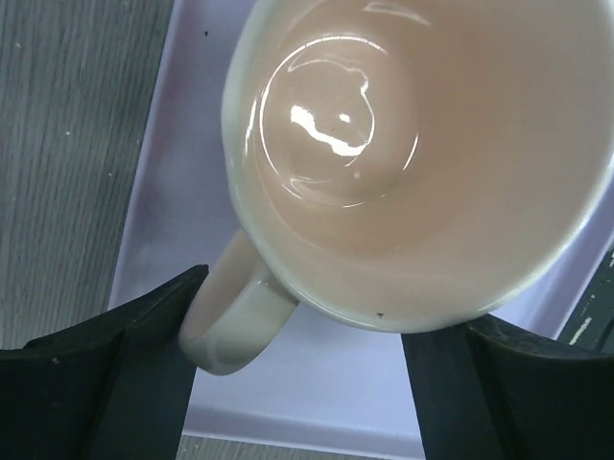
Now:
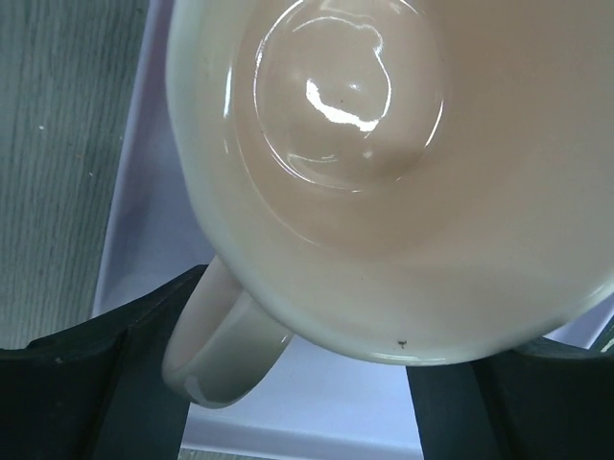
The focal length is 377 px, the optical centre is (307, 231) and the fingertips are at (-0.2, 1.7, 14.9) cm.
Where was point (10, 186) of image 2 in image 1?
[36, 185]
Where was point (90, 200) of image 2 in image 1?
[108, 198]
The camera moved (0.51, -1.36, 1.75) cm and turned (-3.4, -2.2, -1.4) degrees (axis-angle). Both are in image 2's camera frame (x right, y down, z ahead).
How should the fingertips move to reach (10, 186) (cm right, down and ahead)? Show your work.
In image 1: (36, 185)
Lens distortion: small
With the camera's turn undone = (36, 185) rotated by (3.4, 2.2, 1.4) degrees = (56, 157)
Shift in x = 56 − 10 = 46 px
Pixels from centre = 56 − 307 = -251 px
Depth = (focal length × move right − pixels from centre × move ahead) ÷ shift = (377 × 0.51 − (-251) × 1.75) ÷ 46 = (192.27 − (-439.25)) ÷ 46 = 631.52 ÷ 46 = 13.7 cm
Right of the camera ≈ -11.0 cm
Down from the camera ≈ -1.7 cm
Offset = (right, down, depth) − fingertips = (-11.0, -1.7, 13.7) − (-0.2, 1.7, 14.9) = (-10.8, -3.4, -1.2) cm
Would the fingertips close on that exact spot? no
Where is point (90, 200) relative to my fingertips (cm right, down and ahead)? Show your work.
In image 1: (108, 198)
Lens distortion: small
With the camera's turn undone = (108, 198) rotated by (3.4, 2.2, 1.4) degrees = (126, 172)
Shift in x = 126 − 90 = 36 px
Pixels from centre = 126 − 307 = -181 px
Depth = (focal length × move right − pixels from centre × move ahead) ÷ shift = (377 × 0.51 − (-181) × 1.75) ÷ 36 = (192.27 − (-316.75)) ÷ 36 = 509.02 ÷ 36 = 14.1 cm
Right of the camera = (x − centre x) × depth ÷ focal length = (90 − 307) × 14.1 ÷ 377 = -8.1 cm
Down from the camera = (y − centre y) × depth ÷ focal length = (200 − 231) × 14.1 ÷ 377 = -1.2 cm
Offset = (right, down, depth) − fingertips = (-8.1, -1.2, 14.1) − (-0.2, 1.7, 14.9) = (-7.9, -2.9, -0.8) cm
Would the fingertips close on that exact spot? no
